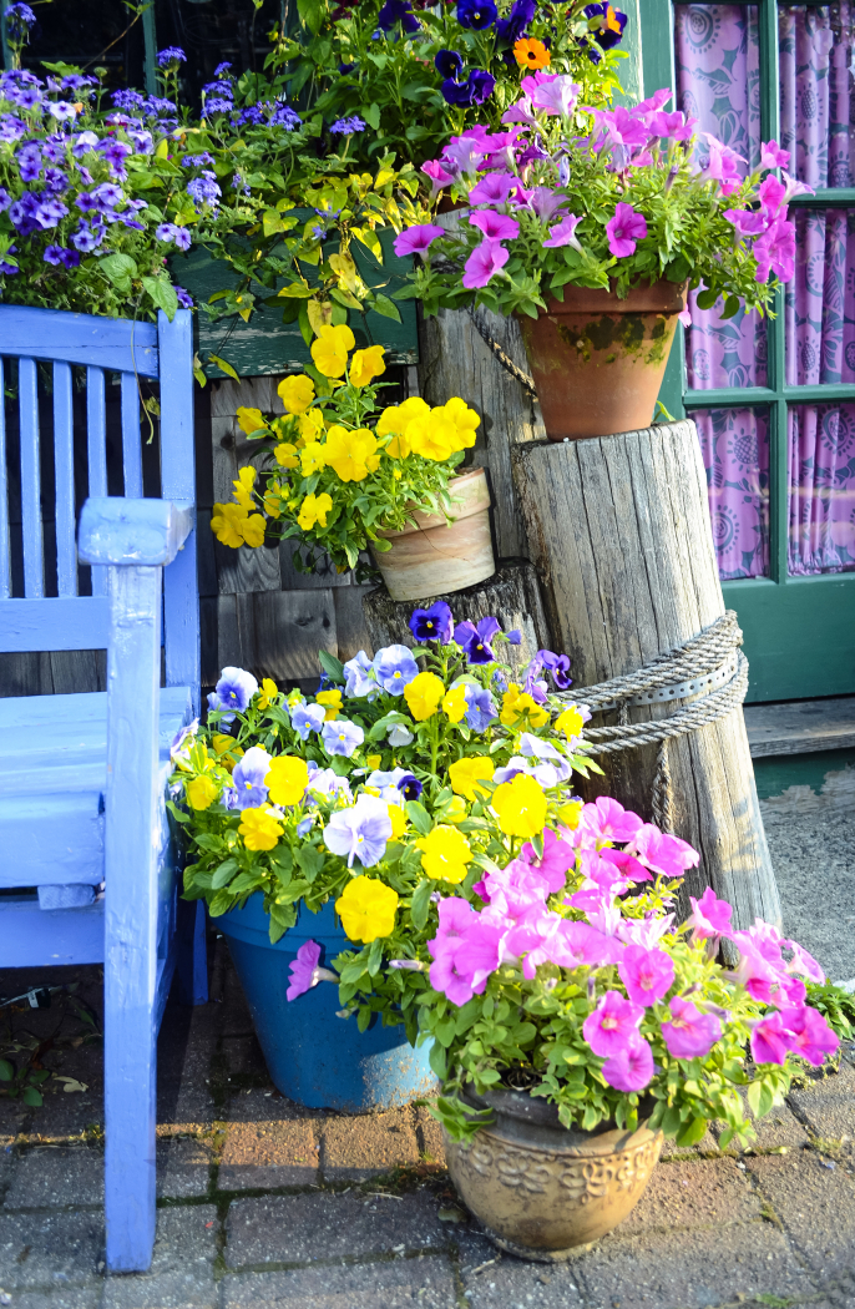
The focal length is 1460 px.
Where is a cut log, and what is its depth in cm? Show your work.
Pixel: (641, 613)
Endpoints: (586, 441), (743, 924)
Span in the image = √((743 − 586)² + (924 − 441)²) = 508 px
True span ≈ 58.8 cm
Distance from the camera = focal length × true span / span in the image = 1460 × 58.8 / 508 = 169.0 cm
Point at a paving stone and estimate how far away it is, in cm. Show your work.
Pixel: (330, 1227)
Endpoints: (228, 1234), (438, 1219)
Span in the image = √((438 − 228)² + (1234 − 1219)²) = 211 px
True span ≈ 20.1 cm
Distance from the camera = focal length × true span / span in the image = 1460 × 20.1 / 211 = 139.1 cm
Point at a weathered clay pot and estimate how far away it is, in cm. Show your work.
Pixel: (549, 1177)
Endpoints: (449, 1167), (646, 1184)
Span in the image = √((646 − 449)² + (1184 − 1167)²) = 198 px
True span ≈ 17.6 cm
Distance from the camera = focal length × true span / span in the image = 1460 × 17.6 / 198 = 129.8 cm
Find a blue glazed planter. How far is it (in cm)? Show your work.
Pixel: (314, 1024)
Endpoints: (233, 911), (388, 1107)
Span in the image = √((388 − 233)² + (1107 − 911)²) = 250 px
True span ≈ 26.2 cm
Distance from the camera = focal length × true span / span in the image = 1460 × 26.2 / 250 = 153.0 cm
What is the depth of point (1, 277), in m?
1.710
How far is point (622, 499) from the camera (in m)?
1.665
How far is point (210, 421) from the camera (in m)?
1.963
